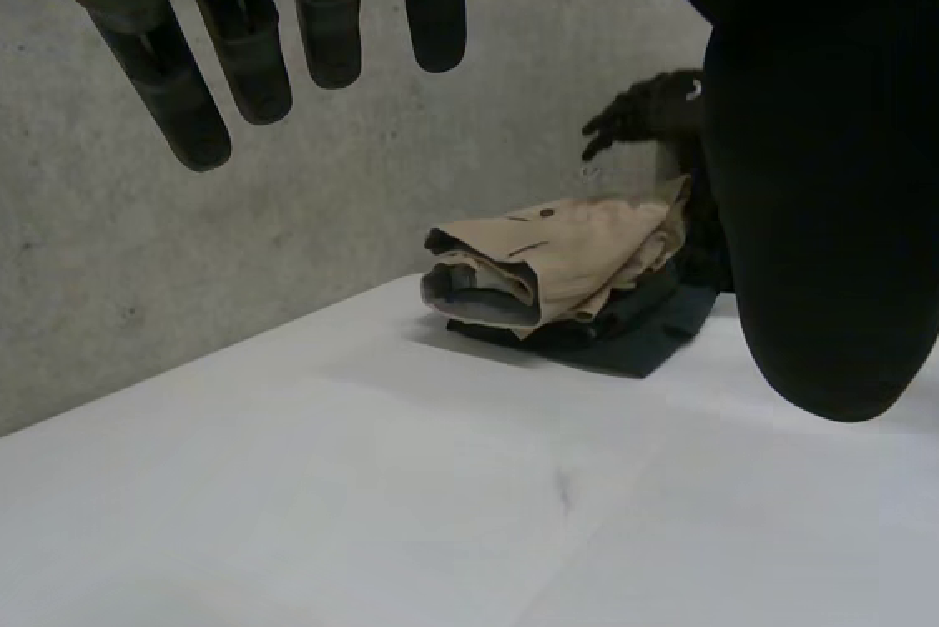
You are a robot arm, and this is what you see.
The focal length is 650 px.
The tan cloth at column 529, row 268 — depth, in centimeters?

Approximately 60.8 cm.

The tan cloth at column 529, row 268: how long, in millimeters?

I make the tan cloth at column 529, row 268 about 272 mm.

